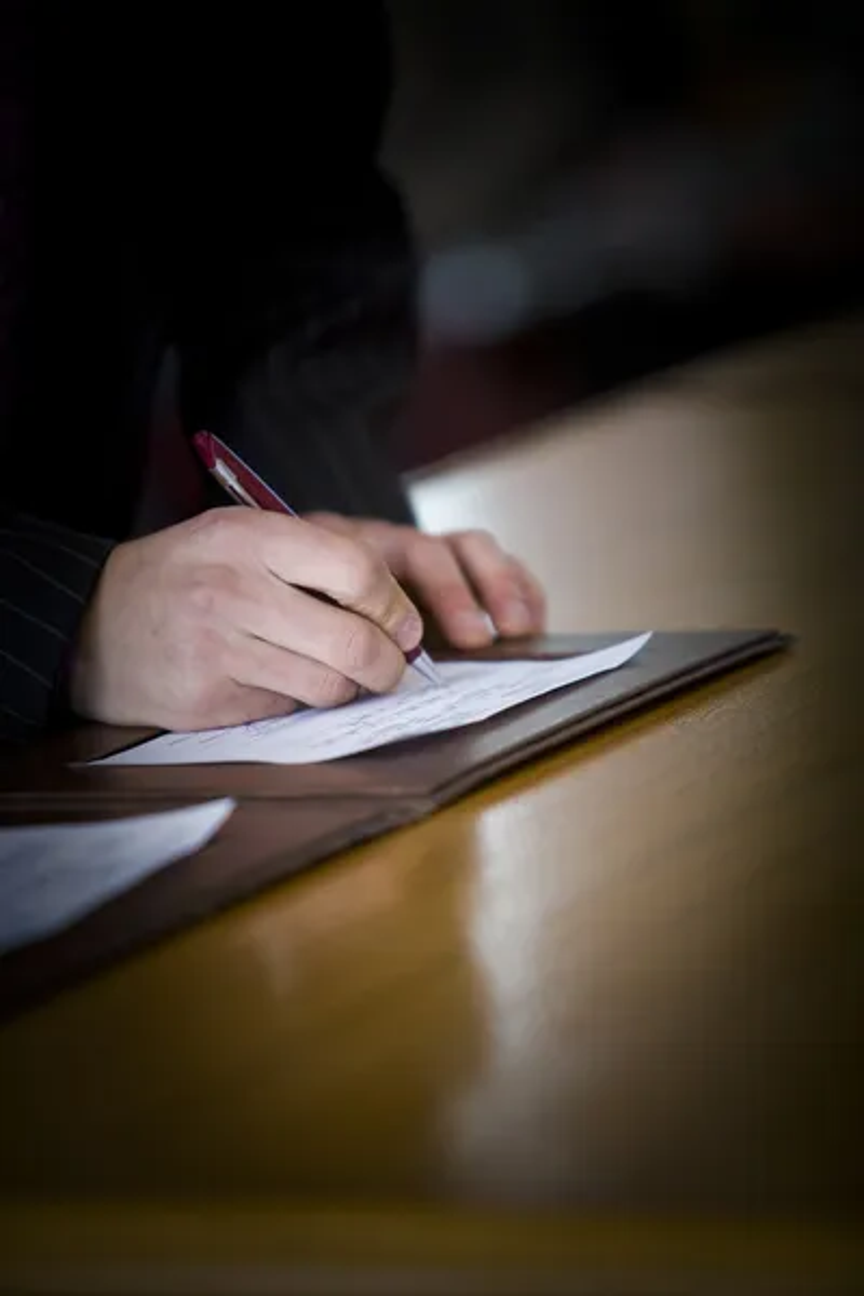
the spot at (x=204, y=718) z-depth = 104.2 centimeters
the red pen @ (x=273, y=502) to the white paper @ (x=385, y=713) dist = 11.2 centimeters
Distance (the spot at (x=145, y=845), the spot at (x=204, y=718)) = 21.6 centimeters
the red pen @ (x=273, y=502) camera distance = 106.4 centimeters
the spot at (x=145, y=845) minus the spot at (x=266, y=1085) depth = 15.5 centimeters
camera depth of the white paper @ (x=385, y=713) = 100.1 centimeters
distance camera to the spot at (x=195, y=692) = 104.0 centimeters
